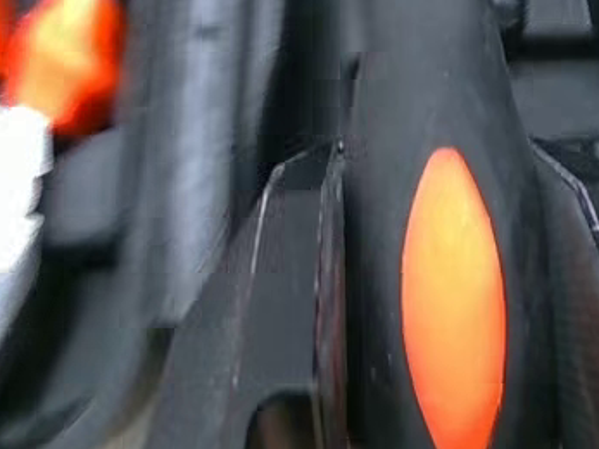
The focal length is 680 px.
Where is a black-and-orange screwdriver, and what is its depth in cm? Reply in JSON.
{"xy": [454, 441], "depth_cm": 6.8}
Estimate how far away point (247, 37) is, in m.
0.116
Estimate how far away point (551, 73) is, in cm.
13.8
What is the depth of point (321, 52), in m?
0.135
